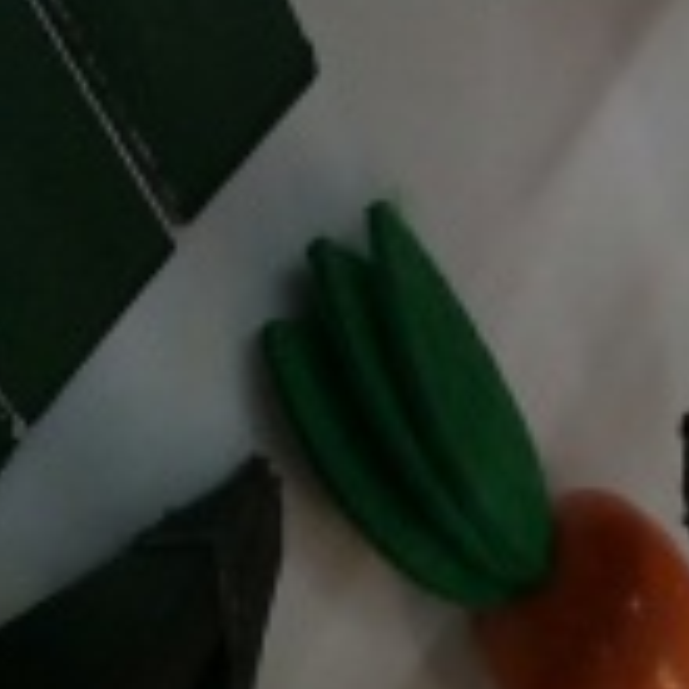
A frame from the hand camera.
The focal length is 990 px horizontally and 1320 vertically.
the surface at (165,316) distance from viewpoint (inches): 5.7
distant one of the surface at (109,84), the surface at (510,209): surface at (510,209)
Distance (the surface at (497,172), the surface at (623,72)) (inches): 1.4
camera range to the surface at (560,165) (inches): 7.2
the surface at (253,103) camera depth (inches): 4.2
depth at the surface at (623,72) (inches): 7.4
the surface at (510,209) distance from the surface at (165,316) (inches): 2.6
